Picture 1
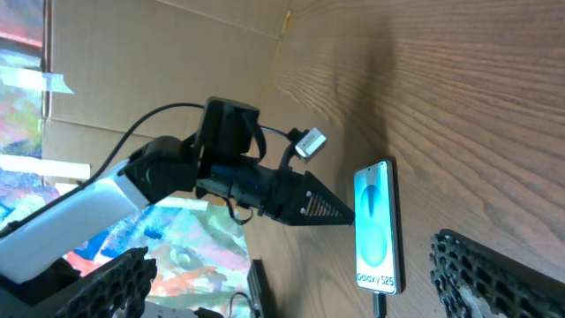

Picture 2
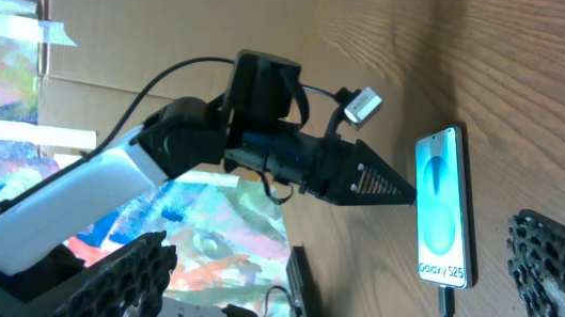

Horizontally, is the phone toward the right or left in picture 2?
right

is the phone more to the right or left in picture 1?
right

